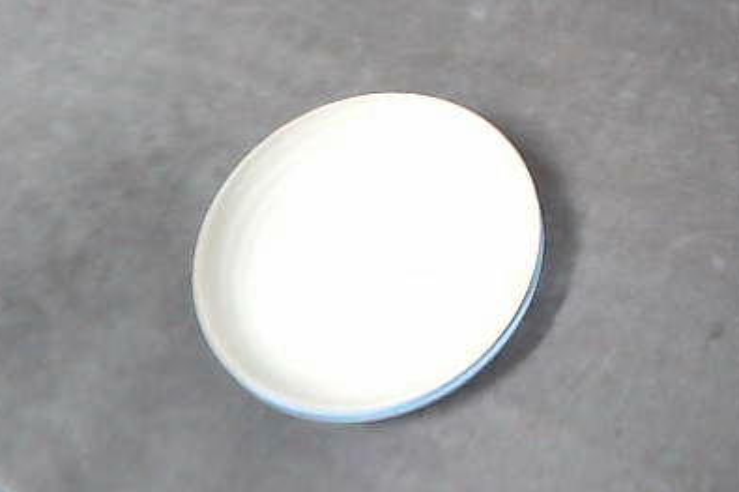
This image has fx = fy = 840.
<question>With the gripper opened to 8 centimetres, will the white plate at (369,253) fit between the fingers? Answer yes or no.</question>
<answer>No.</answer>
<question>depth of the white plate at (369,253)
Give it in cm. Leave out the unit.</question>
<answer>49.2</answer>
